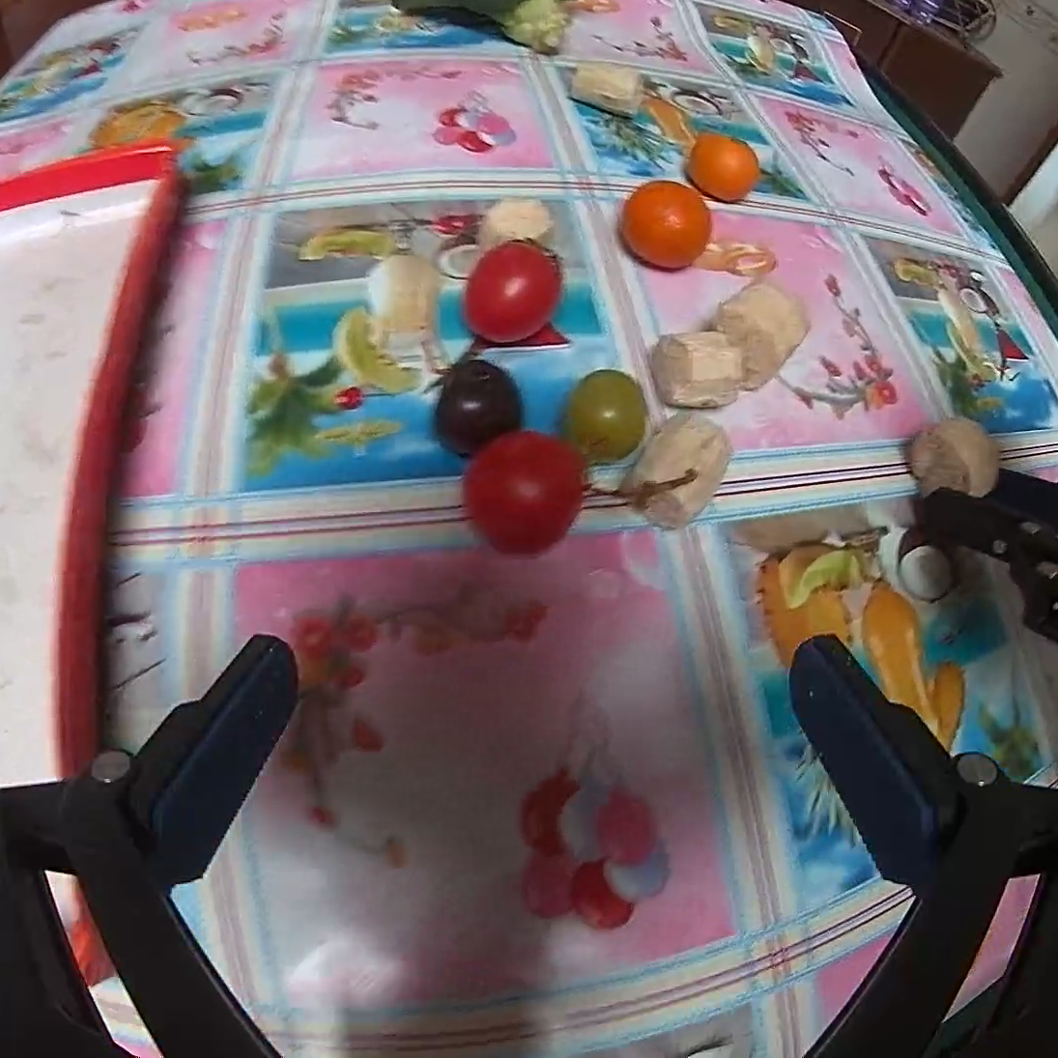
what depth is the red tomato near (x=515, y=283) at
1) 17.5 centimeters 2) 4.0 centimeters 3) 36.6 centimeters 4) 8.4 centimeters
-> 1
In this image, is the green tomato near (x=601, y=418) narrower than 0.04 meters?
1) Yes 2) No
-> 1
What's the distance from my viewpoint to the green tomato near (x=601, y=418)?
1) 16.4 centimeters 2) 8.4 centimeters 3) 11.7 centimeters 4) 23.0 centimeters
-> 1
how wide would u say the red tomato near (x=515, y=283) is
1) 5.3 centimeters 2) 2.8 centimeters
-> 2
